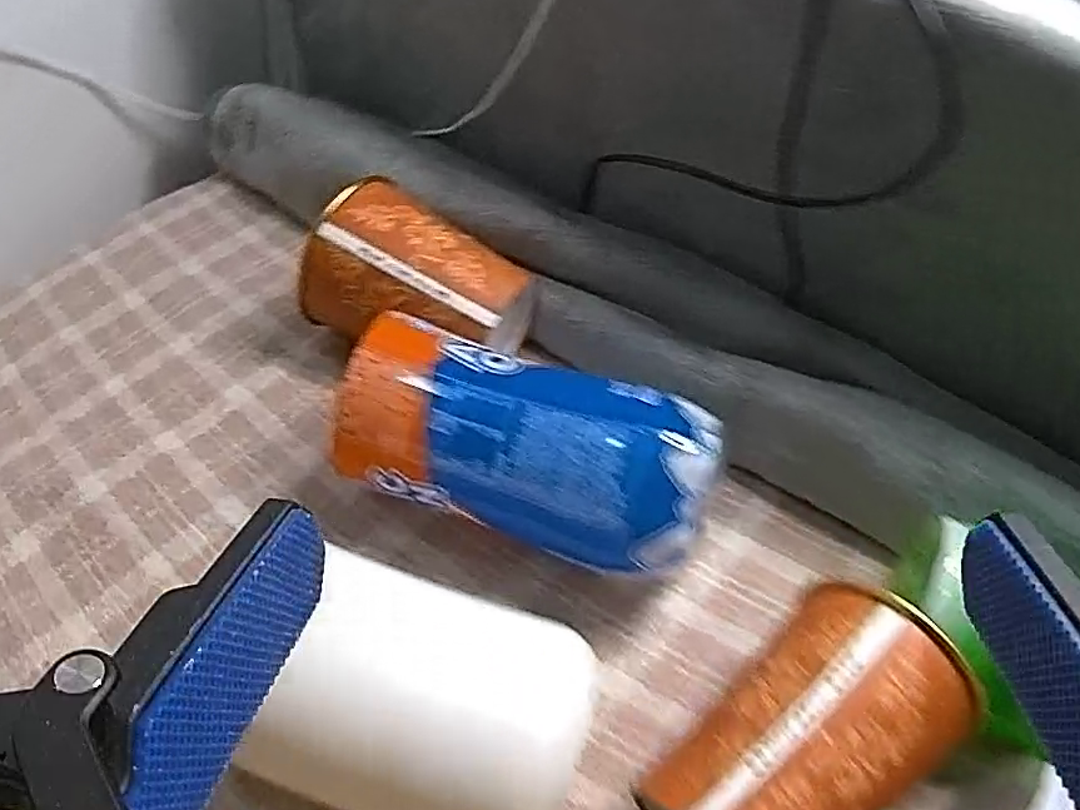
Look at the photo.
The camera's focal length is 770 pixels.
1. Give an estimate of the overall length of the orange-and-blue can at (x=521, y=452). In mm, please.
121 mm
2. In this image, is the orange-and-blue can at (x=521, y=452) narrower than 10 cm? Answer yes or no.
yes
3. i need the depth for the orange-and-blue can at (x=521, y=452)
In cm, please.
23.0 cm
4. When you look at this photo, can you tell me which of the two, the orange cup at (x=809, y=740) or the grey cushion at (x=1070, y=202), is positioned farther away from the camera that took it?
the grey cushion
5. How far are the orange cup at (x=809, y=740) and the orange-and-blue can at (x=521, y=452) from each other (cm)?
11.9 cm
